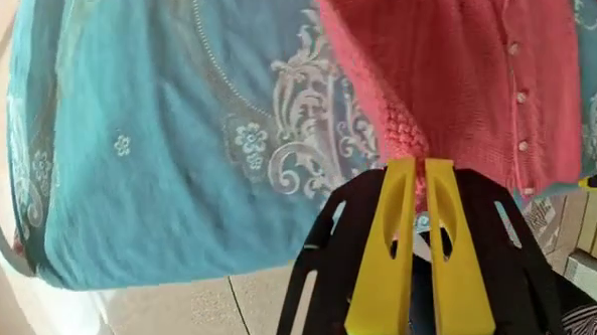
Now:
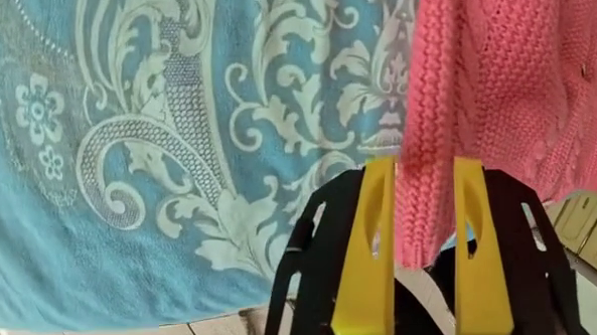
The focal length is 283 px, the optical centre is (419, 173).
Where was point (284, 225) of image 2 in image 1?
hidden
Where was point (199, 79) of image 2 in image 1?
[327, 128]
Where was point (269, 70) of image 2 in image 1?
[354, 123]
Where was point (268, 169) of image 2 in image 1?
[354, 165]
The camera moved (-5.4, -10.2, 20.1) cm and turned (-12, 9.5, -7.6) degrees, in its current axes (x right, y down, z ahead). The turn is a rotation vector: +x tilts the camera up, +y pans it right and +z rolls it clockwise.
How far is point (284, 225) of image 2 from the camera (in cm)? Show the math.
In image 1: hidden, so can't triangulate
Depth by eye ~ 17.5 cm
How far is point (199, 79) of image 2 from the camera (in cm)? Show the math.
In image 1: (327, 128)
Lens distortion: too large to triangulate
Depth by eye ~ 11.0 cm
